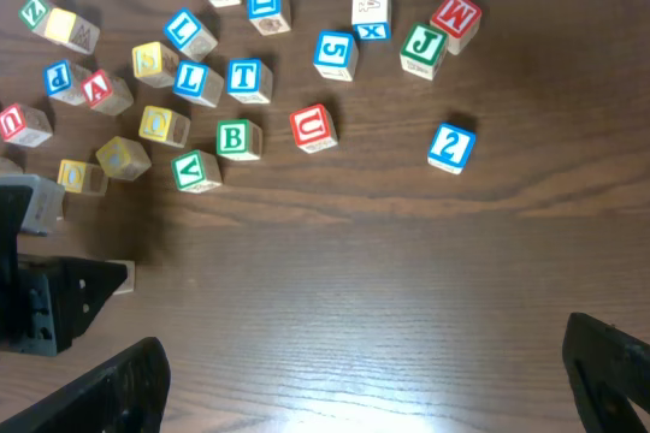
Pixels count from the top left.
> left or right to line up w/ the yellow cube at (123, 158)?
Left.
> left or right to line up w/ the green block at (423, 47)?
Right.
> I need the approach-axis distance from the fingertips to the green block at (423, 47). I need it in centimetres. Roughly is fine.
Approx. 27 centimetres.
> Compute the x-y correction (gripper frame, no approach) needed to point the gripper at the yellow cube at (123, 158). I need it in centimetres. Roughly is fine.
Left 22 centimetres, down 3 centimetres.
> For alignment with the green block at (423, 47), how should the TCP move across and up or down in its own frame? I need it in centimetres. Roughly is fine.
Right 6 centimetres, up 6 centimetres.
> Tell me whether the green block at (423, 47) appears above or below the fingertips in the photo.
Above.
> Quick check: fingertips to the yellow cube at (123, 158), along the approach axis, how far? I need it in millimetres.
Approx. 281 millimetres.
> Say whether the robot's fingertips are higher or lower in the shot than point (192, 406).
Higher.
